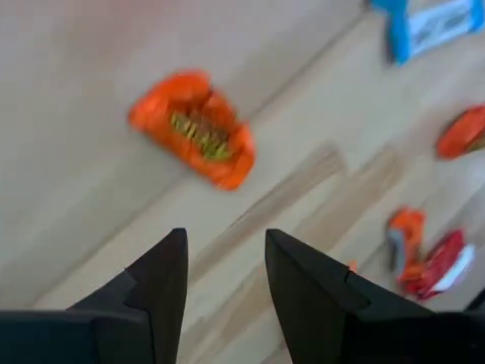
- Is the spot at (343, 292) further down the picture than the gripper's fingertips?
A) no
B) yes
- B) yes
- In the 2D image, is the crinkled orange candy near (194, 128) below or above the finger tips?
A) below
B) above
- B) above
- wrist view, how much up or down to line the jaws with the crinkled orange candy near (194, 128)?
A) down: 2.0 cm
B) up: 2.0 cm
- B) up: 2.0 cm
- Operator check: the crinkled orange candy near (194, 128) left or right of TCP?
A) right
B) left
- B) left
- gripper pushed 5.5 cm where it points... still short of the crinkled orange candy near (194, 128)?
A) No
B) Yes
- B) Yes
